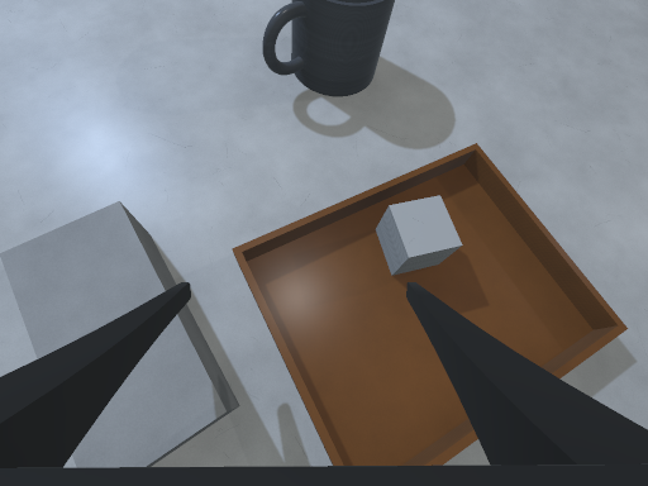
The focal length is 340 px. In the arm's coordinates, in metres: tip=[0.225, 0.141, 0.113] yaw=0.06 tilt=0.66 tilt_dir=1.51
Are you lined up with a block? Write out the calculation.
Block: at (417, 234)
Going straight down, the gripper lands at: (296, 314)
Offset right in the image ≈ 0.076 m
Offset up in the image ≈ 0.046 m
Image right, in the arm's axes = (cos(yaw), sin(yaw)) = (cos(0.06), sin(0.06)) = (0.998, 0.060)
Image up, in the arm's axes = (-sin(yaw), cos(yaw)) = (-0.060, 0.998)
Move = offset right × image right + offset up × image up = 0.076 × (0.998, 0.060) + 0.046 × (-0.060, 0.998) = (0.073, 0.050) m
New position = tip + move = (0.225, 0.141) + (0.073, 0.050) = (0.298, 0.191) m
Distance to move = √(0.073² + 0.050²) = 0.088 m
Lined up (within 0.02 m)? 0.088 ≥ 0.02, so no
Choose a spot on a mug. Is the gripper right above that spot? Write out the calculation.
Mug: at (330, 43)
Going straight down, the gripper lands at: (296, 314)
Offset right in the image ≈ 0.021 m
Offset up in the image ≈ 0.202 m
Image right, in the arm's axes = (cos(yaw), sin(yaw)) = (cos(0.06), sin(0.06)) = (0.998, 0.060)
Image up, in the arm's axes = (-sin(yaw), cos(yaw)) = (-0.060, 0.998)
Move = offset right × image right + offset up × image up = 0.021 × (0.998, 0.060) + 0.202 × (-0.060, 0.998) = (0.009, 0.203) m
New position = tip + move = (0.225, 0.141) + (0.009, 0.203) = (0.234, 0.344) m
Distance to move = √(0.009² + 0.203²) = 0.203 m
Lined up (within 0.02 m)? 0.203 ≥ 0.02, so no
